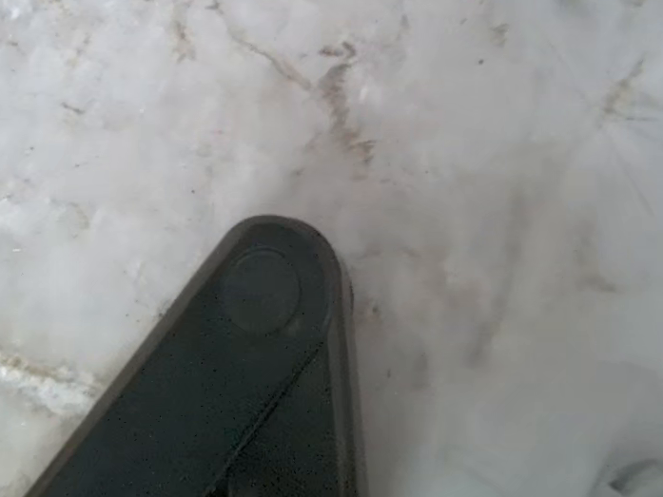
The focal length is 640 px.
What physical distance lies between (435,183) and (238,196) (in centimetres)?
5.1

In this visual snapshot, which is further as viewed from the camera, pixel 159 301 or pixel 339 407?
pixel 159 301

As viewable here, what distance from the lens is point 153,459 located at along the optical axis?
136 millimetres

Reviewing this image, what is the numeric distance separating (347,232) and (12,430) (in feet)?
0.32

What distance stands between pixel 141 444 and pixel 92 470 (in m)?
0.01

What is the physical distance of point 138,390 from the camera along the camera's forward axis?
0.453 feet

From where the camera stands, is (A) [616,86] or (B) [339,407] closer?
(B) [339,407]

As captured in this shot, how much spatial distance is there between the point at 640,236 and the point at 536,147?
30mm

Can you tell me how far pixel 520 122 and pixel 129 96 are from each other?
0.352 feet

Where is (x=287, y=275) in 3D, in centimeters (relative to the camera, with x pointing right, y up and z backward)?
(-0.9, -0.5, -13.4)

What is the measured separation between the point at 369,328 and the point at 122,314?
0.06 meters

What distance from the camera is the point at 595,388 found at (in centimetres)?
14.3

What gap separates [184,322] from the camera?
0.14m

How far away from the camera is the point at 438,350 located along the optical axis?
0.496 feet

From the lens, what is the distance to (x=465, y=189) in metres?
0.16

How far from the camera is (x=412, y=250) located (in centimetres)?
15.7

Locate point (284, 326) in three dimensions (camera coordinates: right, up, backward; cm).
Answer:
(-0.9, -1.4, -13.3)

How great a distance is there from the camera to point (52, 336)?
0.17 metres

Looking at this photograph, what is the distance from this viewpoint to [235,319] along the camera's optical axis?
0.14 metres

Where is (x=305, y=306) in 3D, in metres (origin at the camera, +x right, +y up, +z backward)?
(-0.005, -0.010, -0.132)
